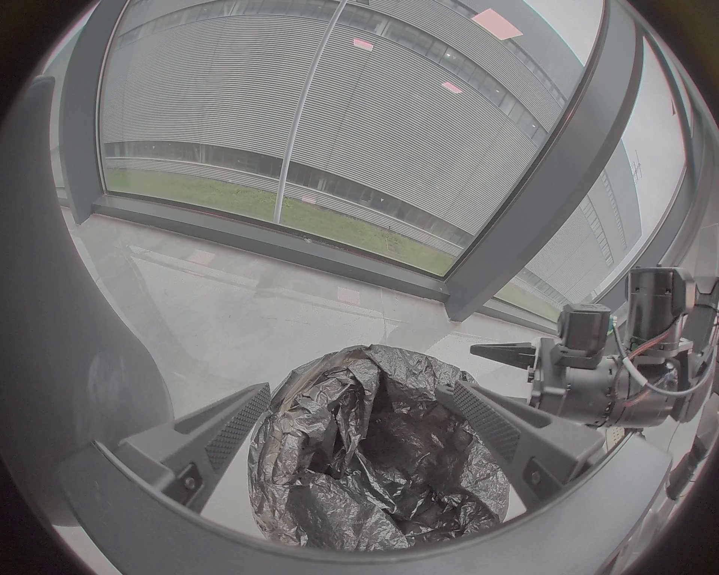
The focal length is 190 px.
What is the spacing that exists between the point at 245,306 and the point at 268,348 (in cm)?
11.4

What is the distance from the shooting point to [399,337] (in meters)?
0.515

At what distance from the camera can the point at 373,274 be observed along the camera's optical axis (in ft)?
1.937

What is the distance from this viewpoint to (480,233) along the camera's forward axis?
0.570 m

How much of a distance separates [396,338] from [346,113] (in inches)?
22.36

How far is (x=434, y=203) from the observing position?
0.513 m

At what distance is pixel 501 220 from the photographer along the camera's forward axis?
50.0cm

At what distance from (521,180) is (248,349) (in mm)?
834

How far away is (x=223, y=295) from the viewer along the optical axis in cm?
39.5

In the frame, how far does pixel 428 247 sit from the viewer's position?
24.44 inches

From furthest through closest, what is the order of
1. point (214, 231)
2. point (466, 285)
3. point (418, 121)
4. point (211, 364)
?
point (466, 285)
point (214, 231)
point (418, 121)
point (211, 364)

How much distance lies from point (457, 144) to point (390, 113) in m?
0.187

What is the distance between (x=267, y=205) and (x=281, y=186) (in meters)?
0.073

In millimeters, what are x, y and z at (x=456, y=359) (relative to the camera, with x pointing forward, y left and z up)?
(535, -291, -215)

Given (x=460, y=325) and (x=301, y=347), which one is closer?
(x=301, y=347)

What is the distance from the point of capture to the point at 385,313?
555mm

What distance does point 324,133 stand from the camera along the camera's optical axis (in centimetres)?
38.1

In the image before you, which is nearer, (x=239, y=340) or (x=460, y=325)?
(x=239, y=340)

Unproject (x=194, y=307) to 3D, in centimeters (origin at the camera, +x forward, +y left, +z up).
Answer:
(34.6, 35.9, -4.1)

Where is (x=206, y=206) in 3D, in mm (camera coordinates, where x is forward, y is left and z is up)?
(478, 473, 254)

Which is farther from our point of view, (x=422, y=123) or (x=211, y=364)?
(x=422, y=123)

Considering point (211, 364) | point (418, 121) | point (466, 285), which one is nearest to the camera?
point (211, 364)

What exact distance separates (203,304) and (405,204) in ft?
1.863
